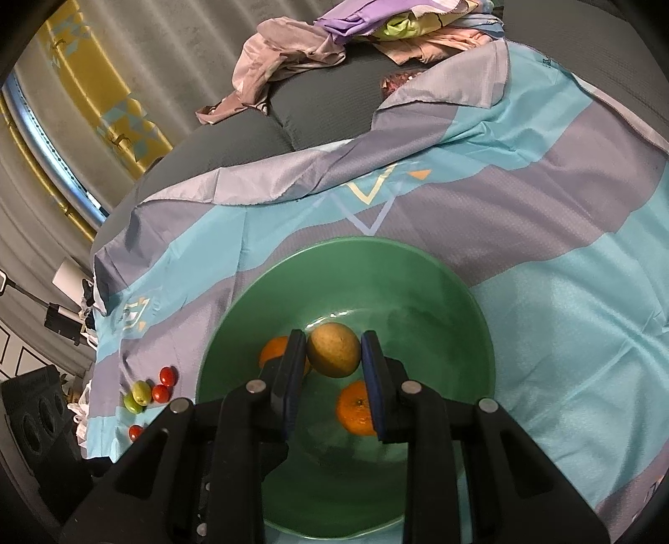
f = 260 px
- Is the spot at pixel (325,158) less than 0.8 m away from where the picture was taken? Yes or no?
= Yes
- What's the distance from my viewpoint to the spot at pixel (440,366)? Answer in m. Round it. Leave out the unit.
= 0.17
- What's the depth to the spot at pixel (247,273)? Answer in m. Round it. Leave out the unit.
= 0.34
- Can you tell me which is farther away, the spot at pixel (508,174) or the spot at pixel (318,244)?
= spot at pixel (508,174)
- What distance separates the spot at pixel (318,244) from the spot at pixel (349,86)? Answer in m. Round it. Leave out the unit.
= 0.41
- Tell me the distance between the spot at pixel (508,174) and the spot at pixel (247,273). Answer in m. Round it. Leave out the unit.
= 0.38
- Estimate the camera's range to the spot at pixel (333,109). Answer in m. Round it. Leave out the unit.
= 0.43
